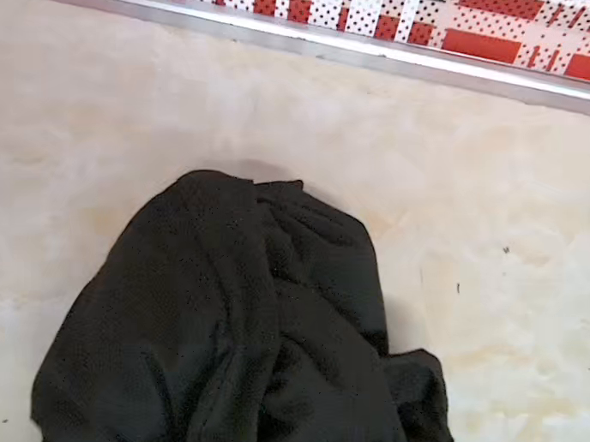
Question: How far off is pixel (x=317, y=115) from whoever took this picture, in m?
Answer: 0.433

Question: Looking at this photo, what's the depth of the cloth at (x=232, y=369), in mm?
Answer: 259

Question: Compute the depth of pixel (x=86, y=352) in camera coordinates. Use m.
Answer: 0.268

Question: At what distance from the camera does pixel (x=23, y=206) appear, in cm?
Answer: 37.1

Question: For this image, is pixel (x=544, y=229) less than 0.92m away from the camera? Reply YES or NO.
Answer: YES.

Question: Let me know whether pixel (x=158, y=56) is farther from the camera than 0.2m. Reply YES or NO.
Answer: YES.

